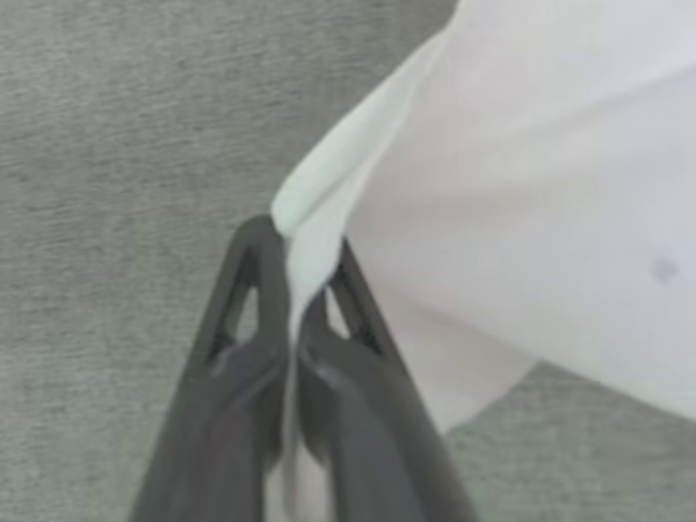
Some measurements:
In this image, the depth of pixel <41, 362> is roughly 18.1 centimeters.
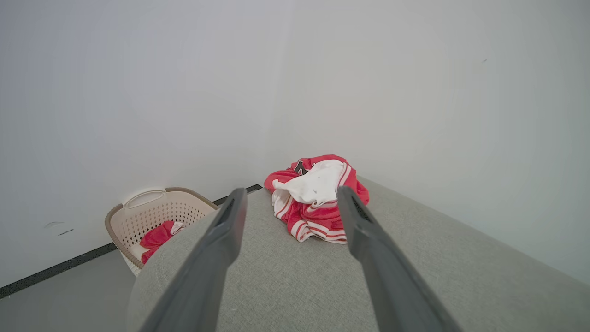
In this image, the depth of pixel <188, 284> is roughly 6.1 centimeters.
